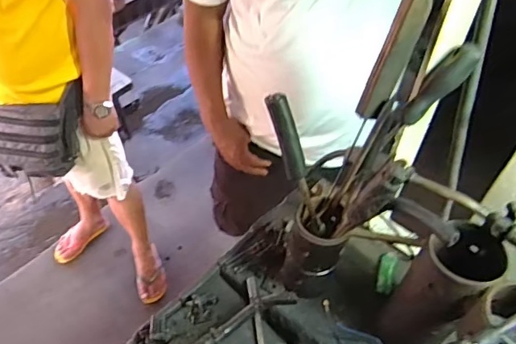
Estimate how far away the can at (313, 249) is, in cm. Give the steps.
Edge pixels: (300, 209), (310, 298)
True span ~ 13.6 cm
Span in the image = sqrt((310 - 300)**2 + (298 - 209)**2) = 90 px
Focal length ~ 470 px
Distance = focal length * true span / span in the image = 470 * 13.6 / 90 = 71.0 cm
